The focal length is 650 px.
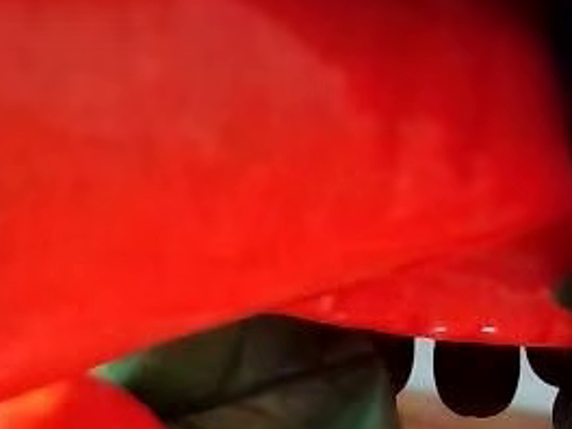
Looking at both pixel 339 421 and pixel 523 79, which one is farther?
pixel 339 421

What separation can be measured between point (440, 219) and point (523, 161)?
1.0cm

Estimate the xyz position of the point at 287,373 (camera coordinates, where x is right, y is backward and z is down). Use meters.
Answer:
(0.000, -0.106, 0.025)

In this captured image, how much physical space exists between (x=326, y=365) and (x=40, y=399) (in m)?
0.041

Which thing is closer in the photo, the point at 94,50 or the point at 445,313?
the point at 94,50

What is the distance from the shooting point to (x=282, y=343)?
0.106 metres

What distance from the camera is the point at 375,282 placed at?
3.13 inches

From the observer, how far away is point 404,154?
2.55 inches

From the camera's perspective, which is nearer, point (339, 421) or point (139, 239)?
point (139, 239)

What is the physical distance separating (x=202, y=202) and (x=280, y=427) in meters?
0.058

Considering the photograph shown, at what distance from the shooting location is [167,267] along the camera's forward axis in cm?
6.5

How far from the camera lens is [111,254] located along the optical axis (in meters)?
0.064

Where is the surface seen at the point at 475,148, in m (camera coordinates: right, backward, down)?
(0.019, -0.065, -0.007)

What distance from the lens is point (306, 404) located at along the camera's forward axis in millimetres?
107

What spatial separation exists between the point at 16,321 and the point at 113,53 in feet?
0.081

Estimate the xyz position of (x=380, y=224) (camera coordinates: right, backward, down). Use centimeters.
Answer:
(0.9, -6.7, 0.1)

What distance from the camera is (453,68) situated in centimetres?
6.3

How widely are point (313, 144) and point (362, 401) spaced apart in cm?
5.9

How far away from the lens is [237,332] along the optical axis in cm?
10.5

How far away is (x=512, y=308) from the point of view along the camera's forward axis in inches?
3.21
